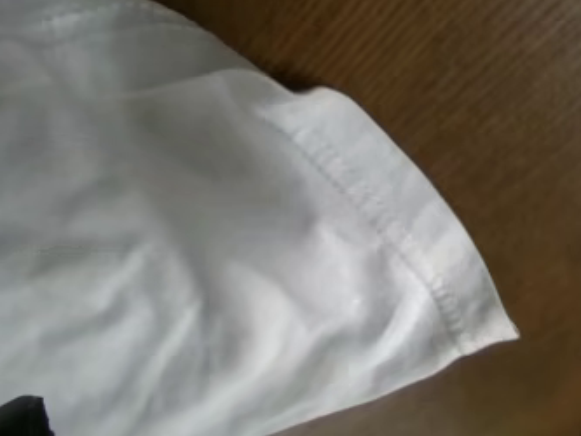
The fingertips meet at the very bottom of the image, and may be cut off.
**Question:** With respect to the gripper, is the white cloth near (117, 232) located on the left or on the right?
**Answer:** left

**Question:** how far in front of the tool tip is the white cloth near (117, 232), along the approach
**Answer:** roughly 0.077 m

